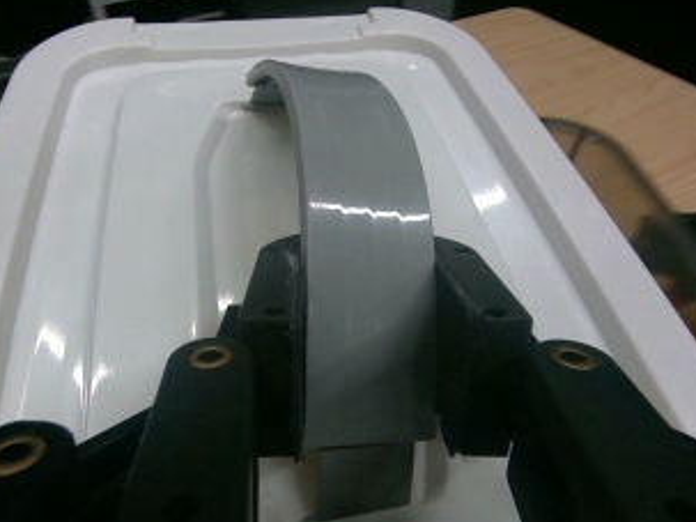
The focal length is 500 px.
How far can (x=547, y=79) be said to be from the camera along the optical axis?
567 mm

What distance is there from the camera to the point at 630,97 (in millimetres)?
546

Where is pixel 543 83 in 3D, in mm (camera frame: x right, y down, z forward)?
(213, -194, 559)

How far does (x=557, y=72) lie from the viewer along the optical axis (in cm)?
57.8

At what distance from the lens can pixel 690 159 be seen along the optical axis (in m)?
0.474

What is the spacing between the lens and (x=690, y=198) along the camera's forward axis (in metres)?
0.436

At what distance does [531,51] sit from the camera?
61.1cm

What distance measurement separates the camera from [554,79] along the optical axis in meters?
0.567

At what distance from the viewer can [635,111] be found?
52.8 cm

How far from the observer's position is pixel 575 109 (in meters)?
0.527
